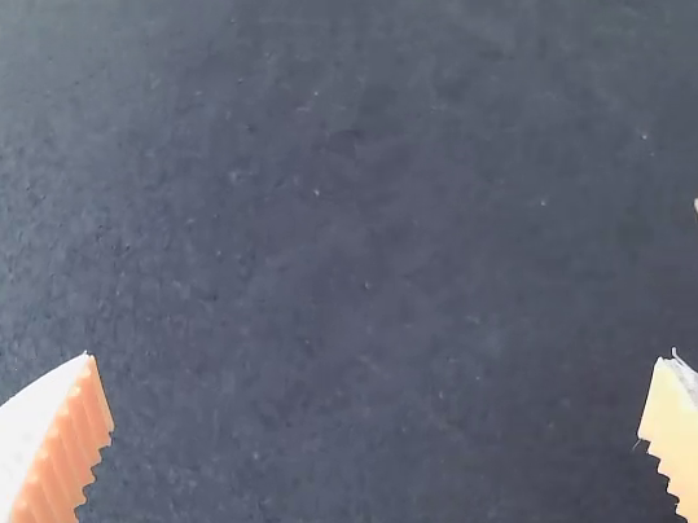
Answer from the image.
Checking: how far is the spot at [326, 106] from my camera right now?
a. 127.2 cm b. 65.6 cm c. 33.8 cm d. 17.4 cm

c. 33.8 cm

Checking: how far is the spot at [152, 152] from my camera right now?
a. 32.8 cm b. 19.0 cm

a. 32.8 cm

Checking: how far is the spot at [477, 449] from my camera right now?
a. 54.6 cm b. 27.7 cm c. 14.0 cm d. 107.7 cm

b. 27.7 cm

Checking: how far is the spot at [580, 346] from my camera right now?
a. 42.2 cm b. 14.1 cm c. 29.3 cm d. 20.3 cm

c. 29.3 cm

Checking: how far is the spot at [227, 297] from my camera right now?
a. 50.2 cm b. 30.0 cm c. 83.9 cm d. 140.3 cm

b. 30.0 cm

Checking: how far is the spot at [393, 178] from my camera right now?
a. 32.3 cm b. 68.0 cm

a. 32.3 cm

